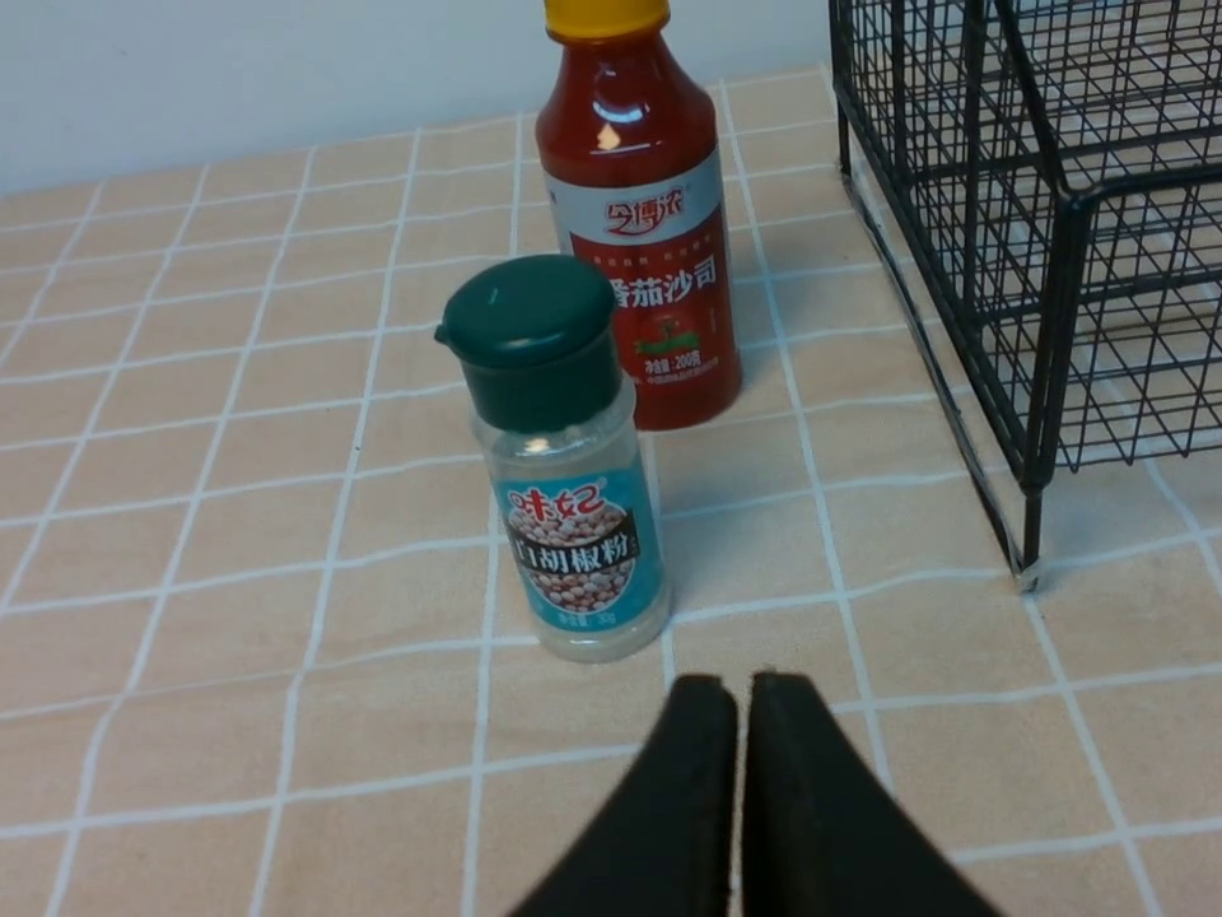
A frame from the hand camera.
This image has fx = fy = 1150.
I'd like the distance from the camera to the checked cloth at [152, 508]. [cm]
About 36 centimetres
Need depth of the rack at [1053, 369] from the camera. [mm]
About 244 millimetres
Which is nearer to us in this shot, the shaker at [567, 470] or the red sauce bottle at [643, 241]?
The shaker
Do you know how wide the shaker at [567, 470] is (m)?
About 0.03 metres
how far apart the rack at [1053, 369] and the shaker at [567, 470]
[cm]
About 11 centimetres
